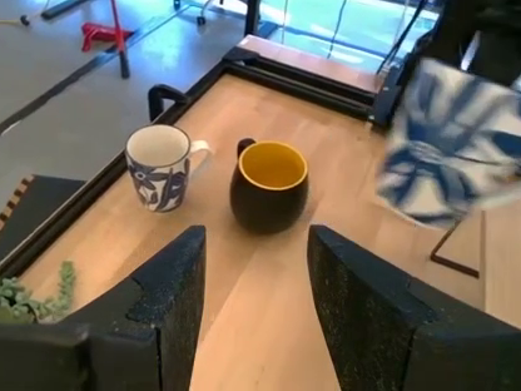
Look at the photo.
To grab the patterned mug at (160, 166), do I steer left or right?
Left.
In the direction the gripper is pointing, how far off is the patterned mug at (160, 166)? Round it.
41 cm.
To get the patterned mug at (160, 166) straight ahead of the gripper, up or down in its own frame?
Down.
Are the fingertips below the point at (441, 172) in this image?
Yes.
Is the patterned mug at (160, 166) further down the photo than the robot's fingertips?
No.
